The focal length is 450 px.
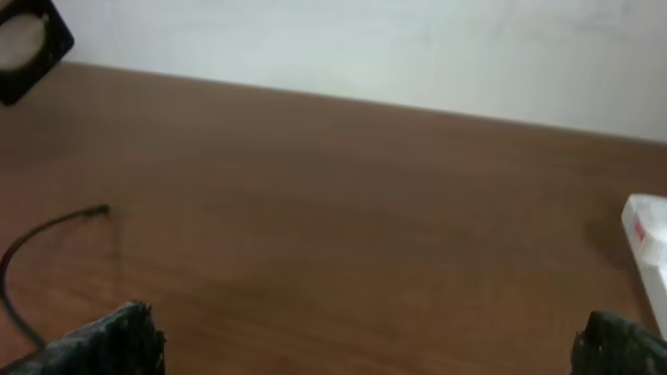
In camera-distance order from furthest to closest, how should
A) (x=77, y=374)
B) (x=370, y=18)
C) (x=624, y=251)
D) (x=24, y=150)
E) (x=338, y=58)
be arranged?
1. (x=338, y=58)
2. (x=370, y=18)
3. (x=24, y=150)
4. (x=624, y=251)
5. (x=77, y=374)

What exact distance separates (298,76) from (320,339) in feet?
1.447

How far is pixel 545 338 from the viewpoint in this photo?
0.298 meters

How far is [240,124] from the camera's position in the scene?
574 millimetres

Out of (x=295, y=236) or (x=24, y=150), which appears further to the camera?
(x=24, y=150)

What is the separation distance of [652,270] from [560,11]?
33.0cm

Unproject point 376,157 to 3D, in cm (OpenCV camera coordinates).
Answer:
(5.0, -3.4, 50.3)

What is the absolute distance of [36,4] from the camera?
0.307m

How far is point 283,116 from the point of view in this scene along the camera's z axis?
0.594m

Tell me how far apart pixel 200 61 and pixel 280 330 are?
50.6 cm

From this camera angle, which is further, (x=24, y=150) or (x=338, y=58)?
(x=338, y=58)

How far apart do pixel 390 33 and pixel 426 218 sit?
28.6 centimetres

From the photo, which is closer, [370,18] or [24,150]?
[24,150]

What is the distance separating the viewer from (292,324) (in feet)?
1.028

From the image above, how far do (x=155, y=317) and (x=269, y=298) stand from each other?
0.253 ft

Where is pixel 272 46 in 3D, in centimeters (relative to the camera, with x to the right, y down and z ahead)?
(-8.7, -20.3, 64.2)

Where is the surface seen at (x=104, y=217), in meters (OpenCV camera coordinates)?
(-0.202, 0.025, 0.415)

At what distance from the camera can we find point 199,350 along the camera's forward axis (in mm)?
298

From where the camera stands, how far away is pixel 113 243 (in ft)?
1.269

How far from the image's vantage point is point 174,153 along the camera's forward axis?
1.679ft

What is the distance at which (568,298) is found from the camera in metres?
0.326

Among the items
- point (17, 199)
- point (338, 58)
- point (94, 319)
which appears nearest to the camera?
point (94, 319)

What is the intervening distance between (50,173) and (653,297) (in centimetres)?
55.7
